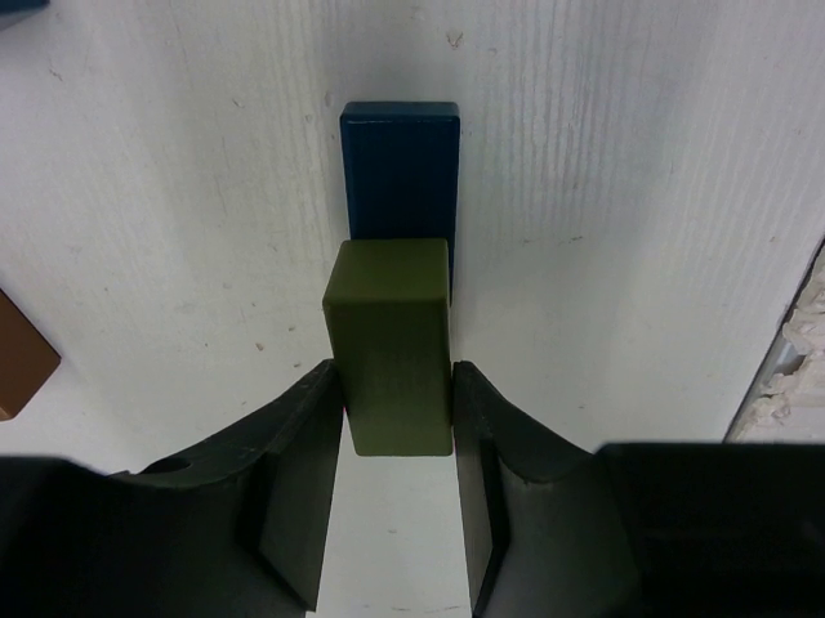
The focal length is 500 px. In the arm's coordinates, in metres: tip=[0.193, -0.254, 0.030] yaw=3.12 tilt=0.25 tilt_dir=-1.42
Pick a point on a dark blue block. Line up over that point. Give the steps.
Dark blue block: pixel (401, 165)
Where the gripper would land: (392, 395)
Gap right in the picture ≈ 0.002 m
Gap up in the picture ≈ 0.063 m
Picture right, in the arm's axes = (cos(yaw), sin(yaw)) = (cos(3.12), sin(3.12)) = (-1.000, 0.022)
Picture up, in the arm's axes = (-sin(yaw), cos(yaw)) = (-0.022, -1.000)
Move = gap right × picture right + gap up × picture up = 0.002 × (-1.000, 0.022) + 0.063 × (-0.022, -1.000) = (-0.003, -0.063) m
New position = tip + move = (0.193, -0.254) + (-0.003, -0.063) = (0.190, -0.317) m
Distance to move = √((-0.003)² + (-0.063)²) = 0.063 m
Lined up before the move (within 0.02 m)? 0.063 ≥ 0.02, so no
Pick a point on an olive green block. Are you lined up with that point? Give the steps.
Olive green block: pixel (387, 337)
Where the gripper would land: (392, 395)
Gap right in the picture ≈ 0.000 m
Gap up in the picture ≈ 0.029 m
Picture right, in the arm's axes = (cos(yaw), sin(yaw)) = (cos(3.12), sin(3.12)) = (-1.000, 0.022)
Picture up, in the arm's axes = (-sin(yaw), cos(yaw)) = (-0.022, -1.000)
Move = gap right × picture right + gap up × picture up = 0.000 × (-1.000, 0.022) + 0.029 × (-0.022, -1.000) = (-0.001, -0.029) m
New position = tip + move = (0.193, -0.254) + (-0.001, -0.029) = (0.192, -0.283) m
Distance to move = √((-0.001)² + (-0.029)²) = 0.029 m
Lined up (within 0.02 m)? 0.029 ≥ 0.02, so no
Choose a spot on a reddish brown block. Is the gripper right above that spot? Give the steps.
Reddish brown block: pixel (17, 374)
Where the gripper would land: (392, 395)
Gap right in the picture ≈ -0.131 m
Gap up in the picture ≈ -0.012 m (as if seen from straight overhead; perspective puts the point's pixel above the landing spot)
Picture right, in the arm's axes = (cos(yaw), sin(yaw)) = (cos(3.12), sin(3.12)) = (-1.000, 0.022)
Picture up, in the arm's axes = (-sin(yaw), cos(yaw)) = (-0.022, -1.000)
Move = gap right × picture right + gap up × picture up = -0.131 × (-1.000, 0.022) + (-0.012) × (-0.022, -1.000) = (0.131, 0.009) m
New position = tip + move = (0.193, -0.254) + (0.131, 0.009) = (0.324, -0.245) m
Distance to move = √(0.131² + 0.009²) = 0.131 m
Lined up (within 0.02 m)? 0.131 ≥ 0.02, so no
